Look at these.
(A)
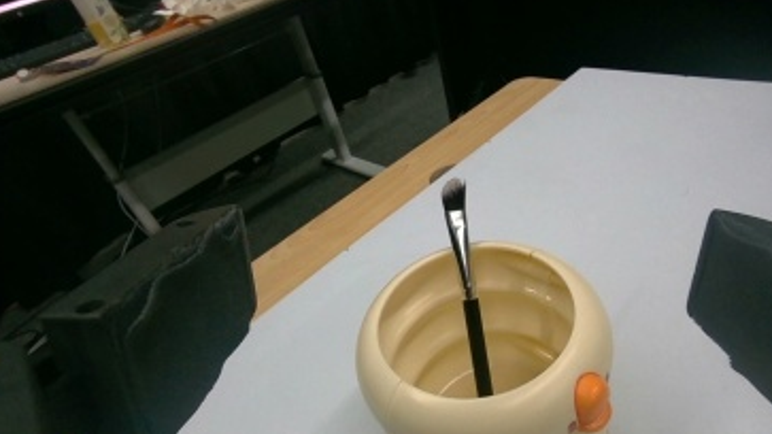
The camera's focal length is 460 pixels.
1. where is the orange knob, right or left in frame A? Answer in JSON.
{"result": "right"}
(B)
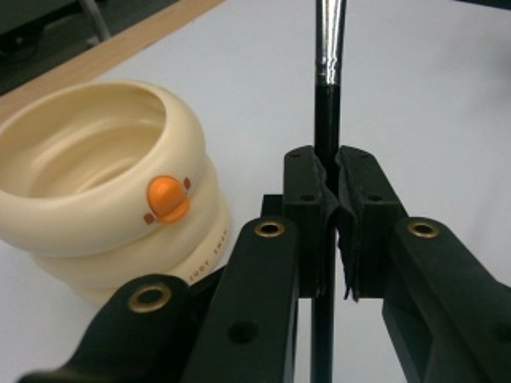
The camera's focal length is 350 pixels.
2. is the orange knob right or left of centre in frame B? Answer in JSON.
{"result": "left"}
